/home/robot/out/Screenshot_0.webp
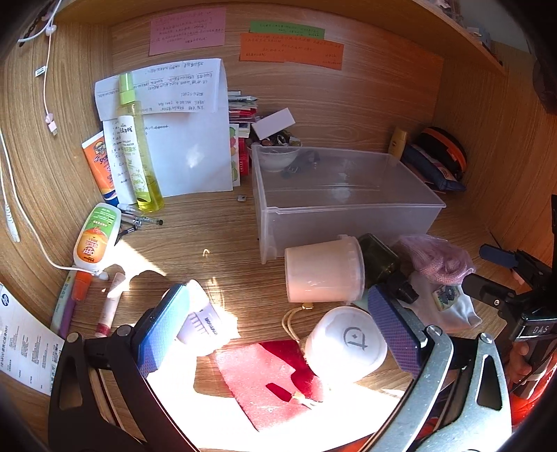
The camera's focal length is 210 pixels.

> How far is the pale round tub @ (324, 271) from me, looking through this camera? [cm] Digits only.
17.2
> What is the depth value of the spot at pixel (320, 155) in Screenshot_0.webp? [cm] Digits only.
33.0
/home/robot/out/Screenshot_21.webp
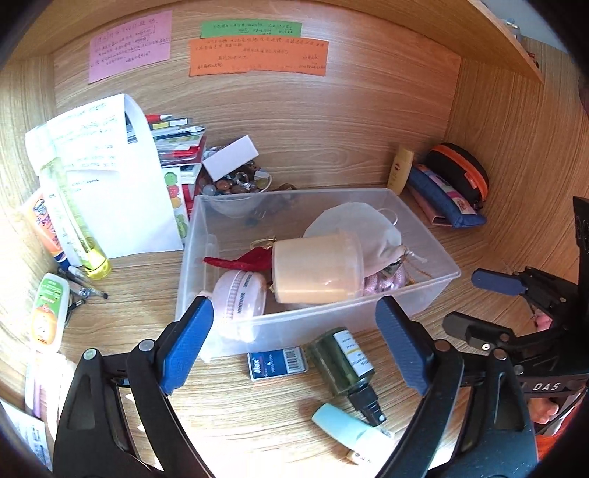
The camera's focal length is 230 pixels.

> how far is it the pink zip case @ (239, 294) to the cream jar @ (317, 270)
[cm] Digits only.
6.0
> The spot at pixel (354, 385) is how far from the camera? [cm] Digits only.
13.8
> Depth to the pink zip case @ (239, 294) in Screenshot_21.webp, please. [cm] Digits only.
16.2
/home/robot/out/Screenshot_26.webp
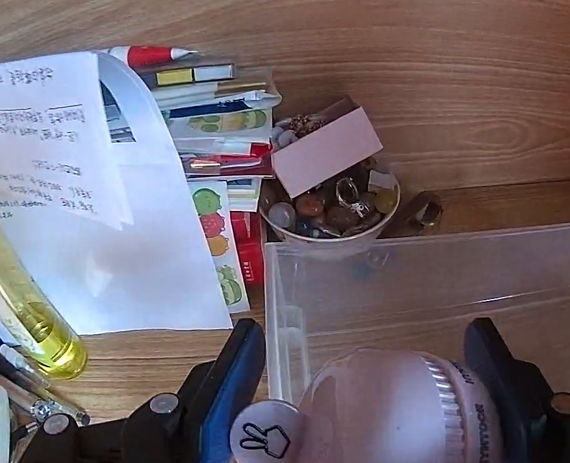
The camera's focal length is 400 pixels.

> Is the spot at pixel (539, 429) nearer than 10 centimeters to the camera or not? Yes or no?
yes
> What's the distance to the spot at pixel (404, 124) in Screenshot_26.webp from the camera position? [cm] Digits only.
32.1
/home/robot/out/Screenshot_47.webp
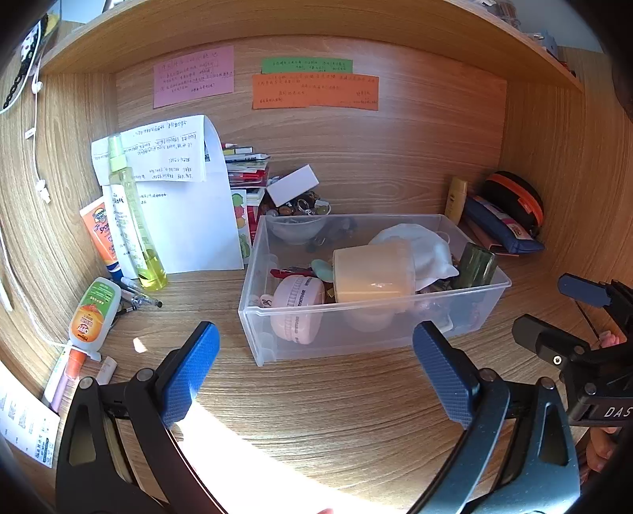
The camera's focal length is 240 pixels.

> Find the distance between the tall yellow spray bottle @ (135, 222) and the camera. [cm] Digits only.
23.4
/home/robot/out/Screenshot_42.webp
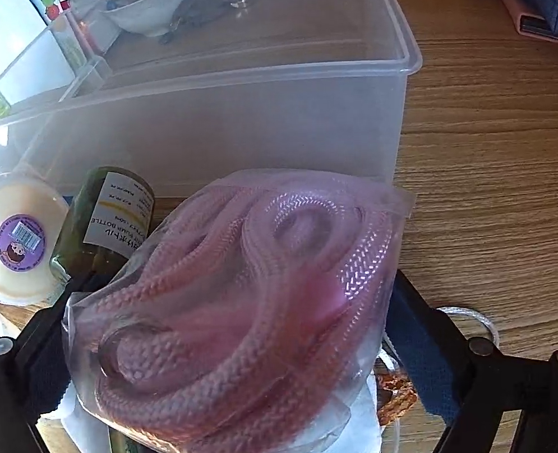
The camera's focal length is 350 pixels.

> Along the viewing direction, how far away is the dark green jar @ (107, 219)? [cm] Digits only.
12.8
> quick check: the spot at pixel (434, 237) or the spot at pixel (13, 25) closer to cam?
spot at pixel (434, 237)
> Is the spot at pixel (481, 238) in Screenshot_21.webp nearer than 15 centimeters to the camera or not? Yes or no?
no
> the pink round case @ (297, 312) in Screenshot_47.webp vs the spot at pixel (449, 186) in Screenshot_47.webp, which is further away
spot at pixel (449, 186) in Screenshot_47.webp
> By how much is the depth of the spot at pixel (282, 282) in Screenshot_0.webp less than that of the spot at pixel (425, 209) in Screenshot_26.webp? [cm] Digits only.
11.5
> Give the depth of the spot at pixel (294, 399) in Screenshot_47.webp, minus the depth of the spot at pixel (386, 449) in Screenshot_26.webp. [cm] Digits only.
11.1
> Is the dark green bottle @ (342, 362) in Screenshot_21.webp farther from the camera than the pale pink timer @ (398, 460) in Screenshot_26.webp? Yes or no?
yes
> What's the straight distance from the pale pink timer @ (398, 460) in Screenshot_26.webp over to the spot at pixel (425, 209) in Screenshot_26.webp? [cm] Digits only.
29.9
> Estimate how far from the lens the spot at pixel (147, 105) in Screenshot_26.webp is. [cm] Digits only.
14.8
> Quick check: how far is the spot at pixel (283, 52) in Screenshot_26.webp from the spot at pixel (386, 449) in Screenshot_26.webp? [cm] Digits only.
27.4
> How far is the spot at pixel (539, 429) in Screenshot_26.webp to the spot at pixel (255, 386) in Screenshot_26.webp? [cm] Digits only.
7.2
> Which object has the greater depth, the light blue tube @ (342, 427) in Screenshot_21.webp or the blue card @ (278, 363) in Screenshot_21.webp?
blue card
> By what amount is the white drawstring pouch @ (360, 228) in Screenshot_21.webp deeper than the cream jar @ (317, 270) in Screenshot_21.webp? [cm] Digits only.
5.8
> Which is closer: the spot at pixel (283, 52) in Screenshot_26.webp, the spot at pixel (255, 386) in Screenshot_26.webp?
spot at pixel (255, 386) in Screenshot_26.webp
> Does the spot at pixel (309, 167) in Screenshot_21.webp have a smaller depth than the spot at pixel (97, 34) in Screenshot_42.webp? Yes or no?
no
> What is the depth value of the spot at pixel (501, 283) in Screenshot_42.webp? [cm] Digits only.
12.2
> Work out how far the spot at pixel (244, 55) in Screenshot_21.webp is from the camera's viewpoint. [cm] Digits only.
24.2
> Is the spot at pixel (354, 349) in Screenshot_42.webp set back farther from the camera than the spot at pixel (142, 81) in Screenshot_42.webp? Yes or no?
no
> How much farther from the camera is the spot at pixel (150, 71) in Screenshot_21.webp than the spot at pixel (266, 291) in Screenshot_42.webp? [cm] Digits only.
13.3
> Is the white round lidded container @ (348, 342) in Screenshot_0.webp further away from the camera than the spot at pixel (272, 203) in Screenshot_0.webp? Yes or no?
no
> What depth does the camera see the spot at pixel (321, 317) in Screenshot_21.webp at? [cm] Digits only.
15.7
